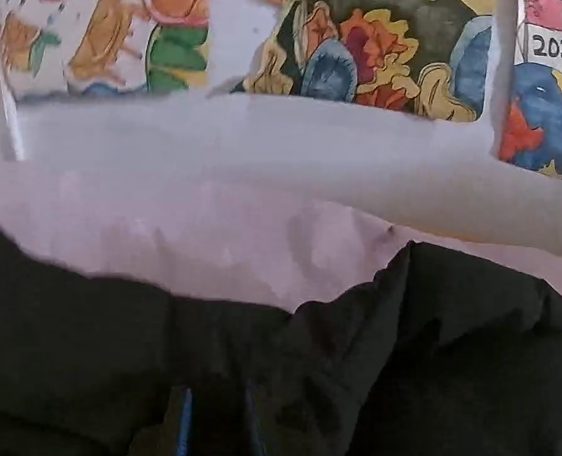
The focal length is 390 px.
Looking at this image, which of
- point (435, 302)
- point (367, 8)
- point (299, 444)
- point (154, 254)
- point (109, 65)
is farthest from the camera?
point (109, 65)

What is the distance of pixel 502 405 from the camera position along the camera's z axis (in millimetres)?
119

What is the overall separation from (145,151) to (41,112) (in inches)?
5.99

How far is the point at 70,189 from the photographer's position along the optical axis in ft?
1.045

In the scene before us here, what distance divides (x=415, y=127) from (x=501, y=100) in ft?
0.321

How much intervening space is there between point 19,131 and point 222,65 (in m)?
0.285

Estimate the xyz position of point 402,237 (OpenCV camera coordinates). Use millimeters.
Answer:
(100, 5, 306)

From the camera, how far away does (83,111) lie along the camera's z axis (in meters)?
0.394

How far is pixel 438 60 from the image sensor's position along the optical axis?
0.322 metres

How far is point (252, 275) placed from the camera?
26.4 cm

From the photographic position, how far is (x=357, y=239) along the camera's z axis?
0.998 feet

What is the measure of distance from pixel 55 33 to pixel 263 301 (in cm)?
38.0

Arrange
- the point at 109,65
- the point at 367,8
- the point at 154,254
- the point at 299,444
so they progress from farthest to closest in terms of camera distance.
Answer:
the point at 109,65 → the point at 367,8 → the point at 154,254 → the point at 299,444

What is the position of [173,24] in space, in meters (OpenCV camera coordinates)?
(-0.097, -0.210, 0.342)

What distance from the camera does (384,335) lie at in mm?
137

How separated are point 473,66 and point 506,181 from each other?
0.120 metres

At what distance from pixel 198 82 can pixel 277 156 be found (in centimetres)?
11.1

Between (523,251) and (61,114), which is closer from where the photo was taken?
(523,251)

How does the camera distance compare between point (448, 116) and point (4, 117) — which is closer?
point (448, 116)

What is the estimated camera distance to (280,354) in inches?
4.86

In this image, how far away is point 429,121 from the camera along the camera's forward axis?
13.79 inches

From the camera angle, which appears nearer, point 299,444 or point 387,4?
point 299,444

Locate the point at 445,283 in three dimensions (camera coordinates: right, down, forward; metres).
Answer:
(0.070, 0.020, 0.151)
